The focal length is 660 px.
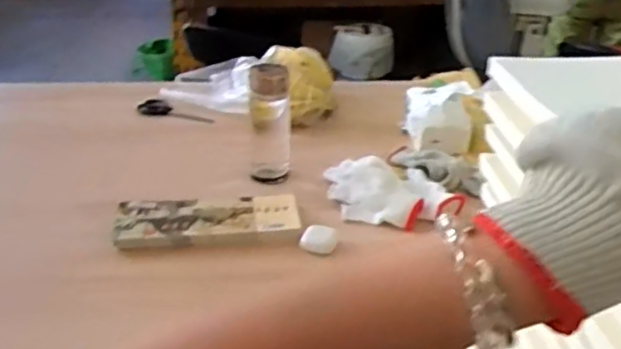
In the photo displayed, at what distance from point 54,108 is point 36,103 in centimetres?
6.7

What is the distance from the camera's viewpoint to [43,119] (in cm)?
129.8

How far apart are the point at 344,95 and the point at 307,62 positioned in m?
0.135

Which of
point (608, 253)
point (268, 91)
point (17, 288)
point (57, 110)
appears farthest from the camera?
point (57, 110)

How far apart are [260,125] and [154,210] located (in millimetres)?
211

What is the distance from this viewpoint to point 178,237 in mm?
910

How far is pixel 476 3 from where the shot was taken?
1532 mm

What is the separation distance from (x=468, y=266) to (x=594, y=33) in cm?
252.5

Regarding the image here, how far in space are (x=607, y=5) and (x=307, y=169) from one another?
1.841m

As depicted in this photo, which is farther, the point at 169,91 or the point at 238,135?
the point at 169,91

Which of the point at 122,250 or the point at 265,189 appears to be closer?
the point at 122,250

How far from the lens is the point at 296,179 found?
1.092 m

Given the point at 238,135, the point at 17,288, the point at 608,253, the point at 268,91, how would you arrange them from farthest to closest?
the point at 238,135
the point at 268,91
the point at 17,288
the point at 608,253

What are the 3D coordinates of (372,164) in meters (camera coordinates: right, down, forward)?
(0.097, -0.015, 1.034)

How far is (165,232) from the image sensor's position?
0.918m

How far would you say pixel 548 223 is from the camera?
0.283 m

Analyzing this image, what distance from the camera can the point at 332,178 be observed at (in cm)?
106.0

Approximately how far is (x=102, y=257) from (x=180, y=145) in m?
0.321

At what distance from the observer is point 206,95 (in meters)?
1.367

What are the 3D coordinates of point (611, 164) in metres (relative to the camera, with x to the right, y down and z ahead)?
(0.127, -0.004, 0.278)

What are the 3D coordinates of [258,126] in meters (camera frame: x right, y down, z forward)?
(-0.082, -0.075, 1.038)

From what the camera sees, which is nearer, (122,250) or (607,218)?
(607,218)

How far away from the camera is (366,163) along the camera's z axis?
3.426ft
